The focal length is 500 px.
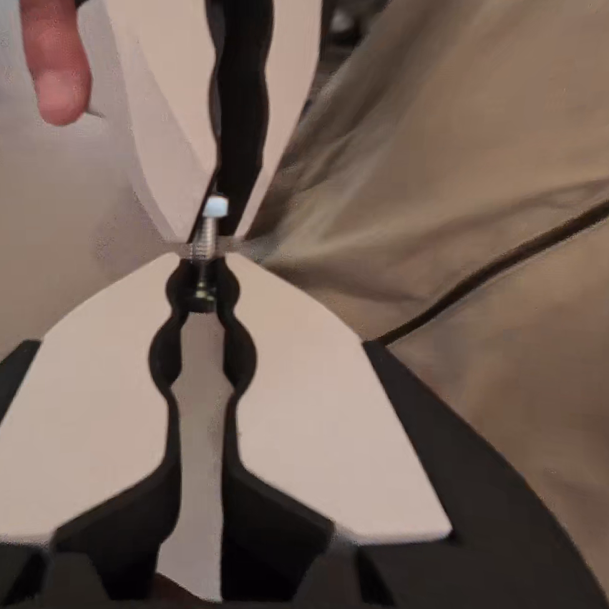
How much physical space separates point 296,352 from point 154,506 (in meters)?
0.038

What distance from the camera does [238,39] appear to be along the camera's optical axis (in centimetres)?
12.8

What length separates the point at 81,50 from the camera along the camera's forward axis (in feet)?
0.354

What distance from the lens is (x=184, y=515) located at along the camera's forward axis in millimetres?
214

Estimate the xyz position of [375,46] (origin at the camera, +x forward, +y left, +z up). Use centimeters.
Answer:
(35.2, -4.1, 17.4)

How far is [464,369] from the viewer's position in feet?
0.971

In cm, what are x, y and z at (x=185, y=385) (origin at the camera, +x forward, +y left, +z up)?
(24.8, 6.4, -4.1)

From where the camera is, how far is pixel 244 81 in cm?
12.7

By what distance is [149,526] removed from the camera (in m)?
0.069

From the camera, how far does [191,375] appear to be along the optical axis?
253 millimetres

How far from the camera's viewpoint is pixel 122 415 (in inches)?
2.96

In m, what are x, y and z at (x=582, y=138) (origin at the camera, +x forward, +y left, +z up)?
(0.265, -0.123, 0.078)

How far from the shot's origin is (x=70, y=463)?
6.6cm
